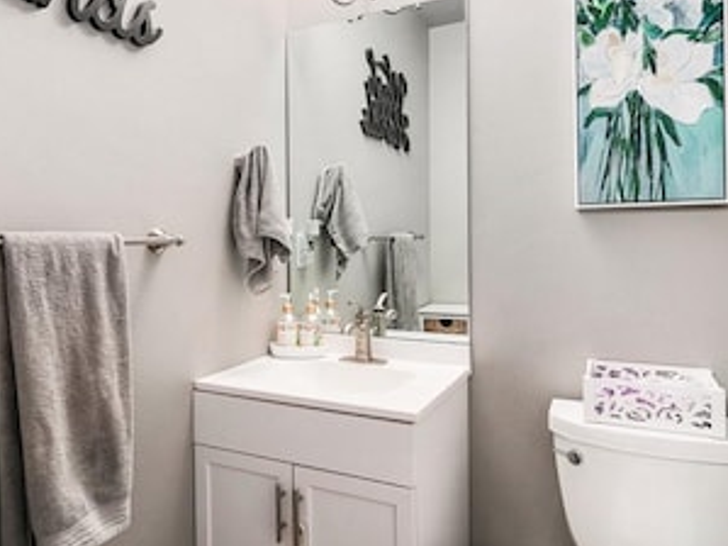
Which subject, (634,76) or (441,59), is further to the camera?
(441,59)

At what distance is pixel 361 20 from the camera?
1.81m

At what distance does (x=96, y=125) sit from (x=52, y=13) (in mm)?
244

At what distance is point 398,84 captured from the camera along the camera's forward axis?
179cm

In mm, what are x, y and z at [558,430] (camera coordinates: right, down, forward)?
(477, 386, 1435)

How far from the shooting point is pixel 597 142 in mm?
1502

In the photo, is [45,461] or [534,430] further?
[534,430]

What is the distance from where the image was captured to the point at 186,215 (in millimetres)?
1494

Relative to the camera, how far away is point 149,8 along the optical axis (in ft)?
4.36

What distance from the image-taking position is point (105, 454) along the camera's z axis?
117 cm

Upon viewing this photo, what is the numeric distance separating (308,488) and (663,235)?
1.11m

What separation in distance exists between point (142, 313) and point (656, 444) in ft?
4.08

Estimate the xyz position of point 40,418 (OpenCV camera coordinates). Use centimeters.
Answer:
(-61, 27, 102)

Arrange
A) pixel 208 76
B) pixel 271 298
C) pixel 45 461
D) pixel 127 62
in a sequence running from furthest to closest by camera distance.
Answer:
pixel 271 298
pixel 208 76
pixel 127 62
pixel 45 461

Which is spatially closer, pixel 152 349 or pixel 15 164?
pixel 15 164

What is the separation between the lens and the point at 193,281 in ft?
5.02

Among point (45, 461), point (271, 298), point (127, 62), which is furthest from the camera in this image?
point (271, 298)

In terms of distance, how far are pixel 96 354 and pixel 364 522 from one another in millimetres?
725

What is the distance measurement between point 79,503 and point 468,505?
3.58 feet

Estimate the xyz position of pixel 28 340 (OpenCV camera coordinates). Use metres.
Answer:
(-0.62, 0.12, 1.00)

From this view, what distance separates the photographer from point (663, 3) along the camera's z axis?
1408mm

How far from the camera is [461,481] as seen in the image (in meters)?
1.64

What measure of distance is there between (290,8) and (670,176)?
4.39 feet
